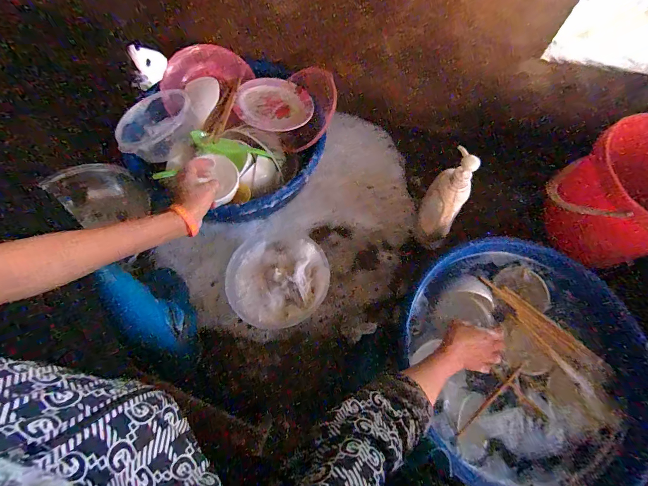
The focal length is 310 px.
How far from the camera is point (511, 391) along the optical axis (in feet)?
1.833

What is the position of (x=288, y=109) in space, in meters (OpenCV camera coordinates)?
(-0.085, -0.322, 0.764)

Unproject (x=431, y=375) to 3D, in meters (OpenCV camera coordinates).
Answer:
(0.148, 0.183, 0.426)

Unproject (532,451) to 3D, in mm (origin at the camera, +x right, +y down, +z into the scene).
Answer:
(353, 354, 516)

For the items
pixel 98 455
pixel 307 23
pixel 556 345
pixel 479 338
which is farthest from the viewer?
pixel 307 23

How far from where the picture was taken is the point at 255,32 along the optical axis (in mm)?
771

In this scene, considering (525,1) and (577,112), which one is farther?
(577,112)

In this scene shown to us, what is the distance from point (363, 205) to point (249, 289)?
1.151ft

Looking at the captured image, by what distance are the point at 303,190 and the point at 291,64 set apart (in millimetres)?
330

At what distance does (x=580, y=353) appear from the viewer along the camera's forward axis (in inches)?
22.53

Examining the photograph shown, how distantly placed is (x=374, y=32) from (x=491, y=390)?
81.2 centimetres

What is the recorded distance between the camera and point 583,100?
2.193 feet

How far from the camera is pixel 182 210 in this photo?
486mm

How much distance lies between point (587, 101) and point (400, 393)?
0.754 m

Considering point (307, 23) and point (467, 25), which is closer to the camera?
point (467, 25)

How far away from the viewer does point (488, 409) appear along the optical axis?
547 mm

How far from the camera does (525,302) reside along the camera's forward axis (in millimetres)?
616

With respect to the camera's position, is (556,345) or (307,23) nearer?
(556,345)

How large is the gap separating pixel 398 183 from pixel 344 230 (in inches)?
7.73

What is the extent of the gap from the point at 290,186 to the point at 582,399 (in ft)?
2.237

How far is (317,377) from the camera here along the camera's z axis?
61.0cm

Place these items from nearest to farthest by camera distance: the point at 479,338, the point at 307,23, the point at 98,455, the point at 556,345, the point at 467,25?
the point at 98,455, the point at 479,338, the point at 556,345, the point at 467,25, the point at 307,23

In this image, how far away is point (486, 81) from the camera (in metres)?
0.746
